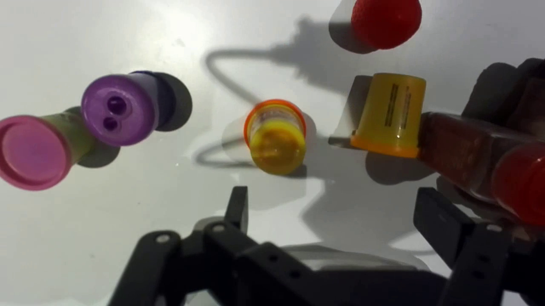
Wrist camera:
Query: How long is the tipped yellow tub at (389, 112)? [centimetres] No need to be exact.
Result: ~6 centimetres
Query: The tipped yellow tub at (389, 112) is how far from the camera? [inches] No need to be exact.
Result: ~9 inches
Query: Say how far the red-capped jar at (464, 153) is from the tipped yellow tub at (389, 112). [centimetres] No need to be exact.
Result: ~6 centimetres
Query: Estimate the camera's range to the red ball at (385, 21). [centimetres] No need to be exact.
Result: ~20 centimetres
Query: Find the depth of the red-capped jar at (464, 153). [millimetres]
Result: ~209 millimetres
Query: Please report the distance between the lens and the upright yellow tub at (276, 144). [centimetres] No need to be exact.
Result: ~20 centimetres
